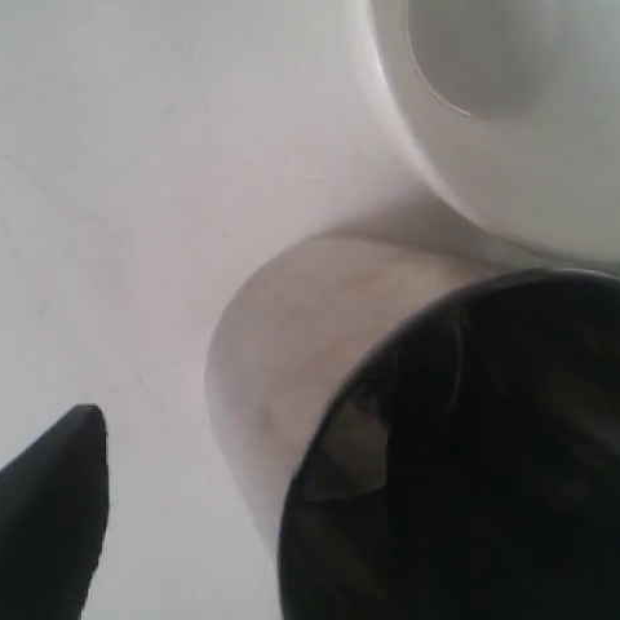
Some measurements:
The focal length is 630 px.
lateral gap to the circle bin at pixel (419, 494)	right 2.7 cm
